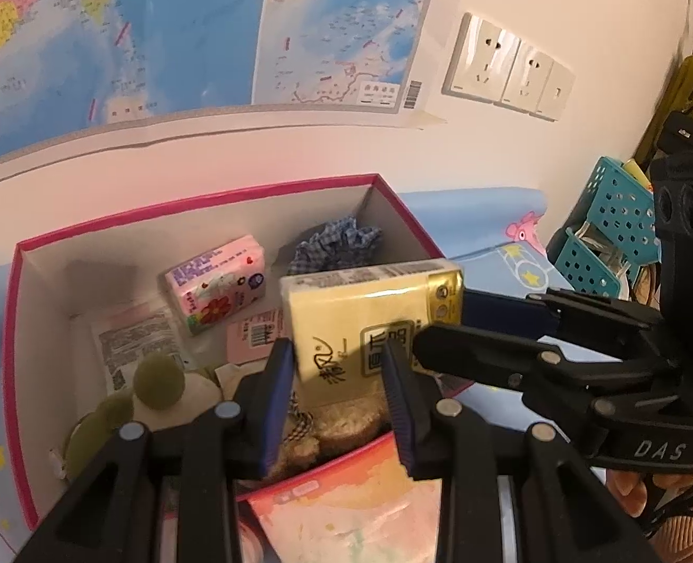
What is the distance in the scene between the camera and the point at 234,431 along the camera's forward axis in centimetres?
7.2

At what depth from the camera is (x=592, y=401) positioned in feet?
0.218

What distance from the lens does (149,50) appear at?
0.132 m

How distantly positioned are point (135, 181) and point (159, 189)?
0.070ft

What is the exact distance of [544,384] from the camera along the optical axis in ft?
0.262

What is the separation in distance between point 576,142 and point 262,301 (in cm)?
57.9

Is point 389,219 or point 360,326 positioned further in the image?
point 389,219

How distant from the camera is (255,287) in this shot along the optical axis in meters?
0.245

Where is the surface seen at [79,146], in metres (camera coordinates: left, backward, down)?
(0.181, -0.150, -0.090)

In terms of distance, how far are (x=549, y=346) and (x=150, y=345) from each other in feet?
0.769

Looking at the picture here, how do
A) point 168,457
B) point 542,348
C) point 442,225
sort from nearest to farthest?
point 168,457 → point 542,348 → point 442,225

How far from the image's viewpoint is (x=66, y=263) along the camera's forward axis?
0.529ft

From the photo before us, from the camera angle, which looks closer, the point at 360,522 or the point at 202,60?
the point at 360,522

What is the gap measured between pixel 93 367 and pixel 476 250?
434mm

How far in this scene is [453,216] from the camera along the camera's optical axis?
367 millimetres

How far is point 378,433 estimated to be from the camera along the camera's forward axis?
0.148m

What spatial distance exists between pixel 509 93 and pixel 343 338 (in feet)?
1.110

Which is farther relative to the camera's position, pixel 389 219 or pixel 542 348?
pixel 389 219

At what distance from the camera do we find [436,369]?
11.0cm

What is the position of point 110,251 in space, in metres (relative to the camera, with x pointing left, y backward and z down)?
(0.162, -0.179, -0.019)

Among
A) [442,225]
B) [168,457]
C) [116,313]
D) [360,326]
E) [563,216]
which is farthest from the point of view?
[563,216]

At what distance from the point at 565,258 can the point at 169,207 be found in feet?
2.805

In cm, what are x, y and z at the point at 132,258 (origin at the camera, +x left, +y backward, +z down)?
(15.2, -19.5, -1.5)
